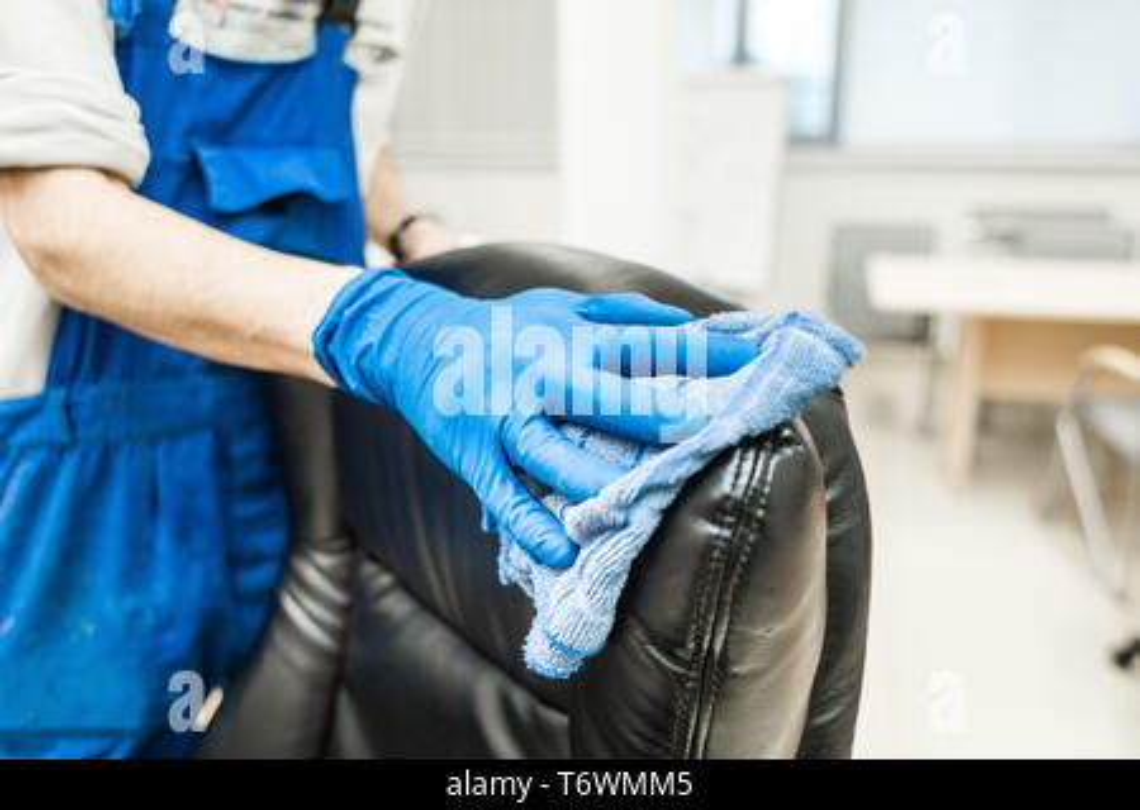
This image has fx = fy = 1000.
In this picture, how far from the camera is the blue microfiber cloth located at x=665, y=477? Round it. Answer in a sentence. The distance between the camera and the blue microfiber cloth located at x=665, y=477 comes out to 48 centimetres.
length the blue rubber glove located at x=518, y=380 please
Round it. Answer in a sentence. The maximum extent of the blue rubber glove located at x=518, y=380 is roughly 22 centimetres.
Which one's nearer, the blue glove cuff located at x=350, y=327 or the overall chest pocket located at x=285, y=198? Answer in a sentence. Out of the blue glove cuff located at x=350, y=327 and the overall chest pocket located at x=285, y=198, closest to the camera is the blue glove cuff.
